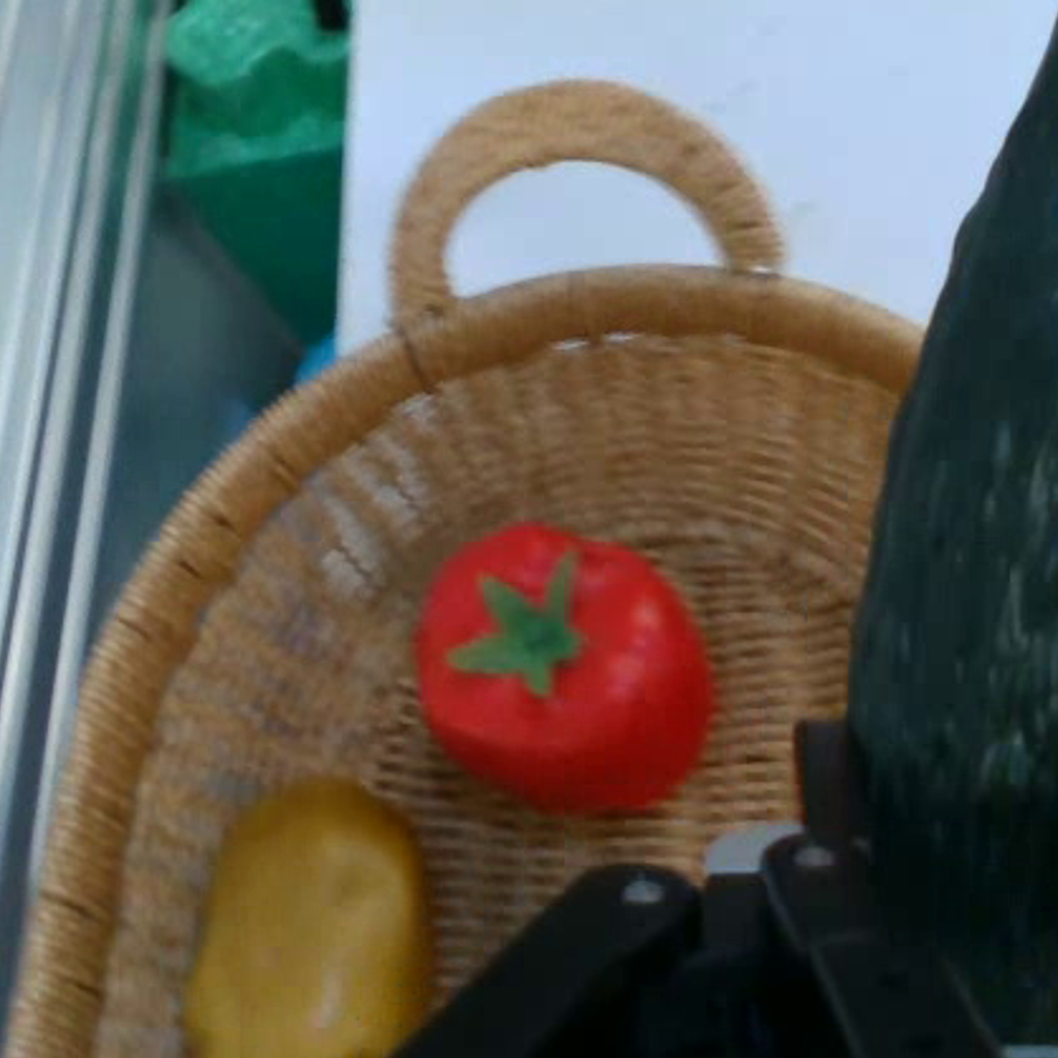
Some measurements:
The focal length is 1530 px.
Input: How wide does the hand have to open to take the red tomato, in cm? Use a full sentence.
Output: The span of the red tomato from edge to edge is 7.7 centimetres.
Input: When you look at this photo, can you tell me which of the two, the wicker basket or the yellow-brown potato, is positioned farther away from the camera that took it? Use a full sentence.
Output: Out of the wicker basket and the yellow-brown potato, the one further from the camera is the wicker basket.
Input: Camera distance of the red tomato, in cm? Use a full sentence.
Output: In this image, the depth of the red tomato is roughly 37.1 centimetres.
